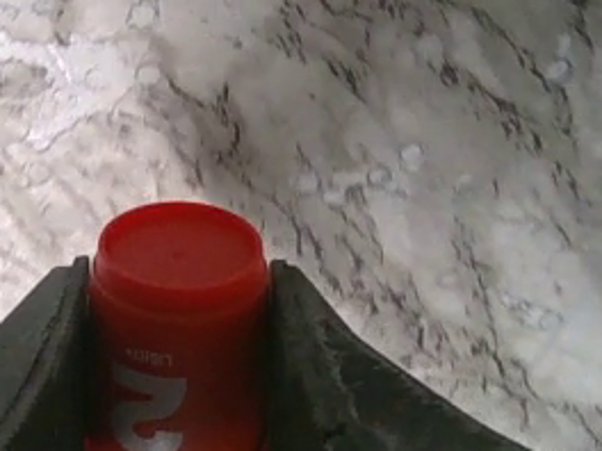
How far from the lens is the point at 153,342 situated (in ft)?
0.383

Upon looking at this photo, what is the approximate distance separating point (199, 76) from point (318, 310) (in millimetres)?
68

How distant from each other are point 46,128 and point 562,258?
117 millimetres

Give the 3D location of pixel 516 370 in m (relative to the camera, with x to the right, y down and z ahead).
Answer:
(0.051, 0.035, 0.226)

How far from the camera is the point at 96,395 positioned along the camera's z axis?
0.301 ft

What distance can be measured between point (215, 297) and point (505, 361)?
4.91 inches

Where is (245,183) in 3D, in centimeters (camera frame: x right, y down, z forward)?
(-1.2, -0.9, 18.6)

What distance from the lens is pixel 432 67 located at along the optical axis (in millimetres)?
178

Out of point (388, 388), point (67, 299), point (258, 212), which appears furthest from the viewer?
point (258, 212)

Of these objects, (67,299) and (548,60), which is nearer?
(67,299)

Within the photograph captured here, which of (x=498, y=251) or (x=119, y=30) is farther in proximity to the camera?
(x=498, y=251)

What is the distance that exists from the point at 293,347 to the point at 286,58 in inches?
3.10

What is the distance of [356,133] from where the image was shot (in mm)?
183

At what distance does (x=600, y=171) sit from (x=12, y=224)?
12.5cm

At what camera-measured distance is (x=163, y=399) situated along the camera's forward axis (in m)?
0.120

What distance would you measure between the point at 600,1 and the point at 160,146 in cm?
8.9

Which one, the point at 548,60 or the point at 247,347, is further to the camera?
the point at 548,60

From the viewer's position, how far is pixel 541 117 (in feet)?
0.617

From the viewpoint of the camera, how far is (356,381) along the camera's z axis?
0.097 metres

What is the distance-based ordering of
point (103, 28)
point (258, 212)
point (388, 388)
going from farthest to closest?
point (258, 212) > point (103, 28) > point (388, 388)

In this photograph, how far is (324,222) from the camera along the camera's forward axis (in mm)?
194

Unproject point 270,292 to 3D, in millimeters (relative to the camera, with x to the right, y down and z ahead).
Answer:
(-5, 10, 130)

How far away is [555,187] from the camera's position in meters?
0.198
